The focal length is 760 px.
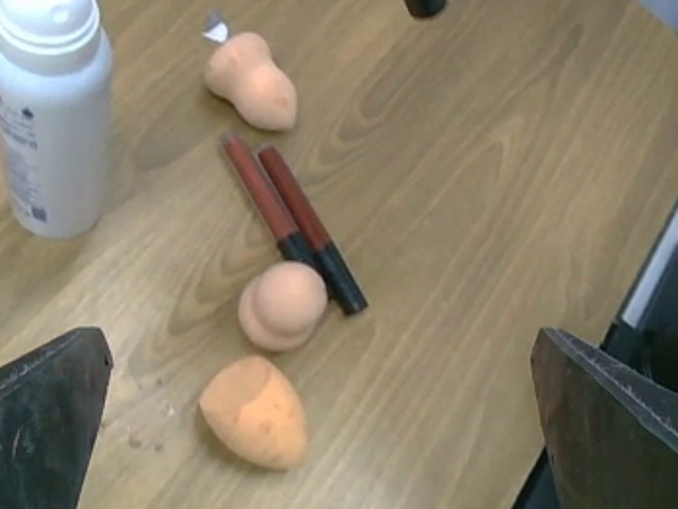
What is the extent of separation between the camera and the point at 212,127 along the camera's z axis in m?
0.41

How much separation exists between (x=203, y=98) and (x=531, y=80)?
22.0 cm

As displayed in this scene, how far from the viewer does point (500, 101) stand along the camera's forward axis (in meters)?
0.49

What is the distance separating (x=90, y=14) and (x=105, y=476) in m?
0.20

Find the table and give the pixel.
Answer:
[502, 168]

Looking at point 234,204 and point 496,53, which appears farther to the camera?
point 496,53

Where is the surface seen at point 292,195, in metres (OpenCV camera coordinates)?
(-0.024, -0.031, 0.400)

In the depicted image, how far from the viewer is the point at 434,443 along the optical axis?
384 millimetres

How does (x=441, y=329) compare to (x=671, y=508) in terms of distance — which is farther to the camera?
(x=441, y=329)

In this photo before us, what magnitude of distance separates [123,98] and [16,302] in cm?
12.4

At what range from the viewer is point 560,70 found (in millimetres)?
513

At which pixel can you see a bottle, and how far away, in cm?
[49, 100], 26.3 cm

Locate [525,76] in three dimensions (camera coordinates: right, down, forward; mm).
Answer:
(123, -118, 501)

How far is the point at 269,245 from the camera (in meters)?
0.40

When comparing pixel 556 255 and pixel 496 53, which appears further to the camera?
pixel 496 53

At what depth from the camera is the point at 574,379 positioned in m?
0.13

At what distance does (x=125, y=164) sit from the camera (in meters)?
0.39

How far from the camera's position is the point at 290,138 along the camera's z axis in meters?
0.43

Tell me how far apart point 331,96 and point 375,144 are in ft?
0.13
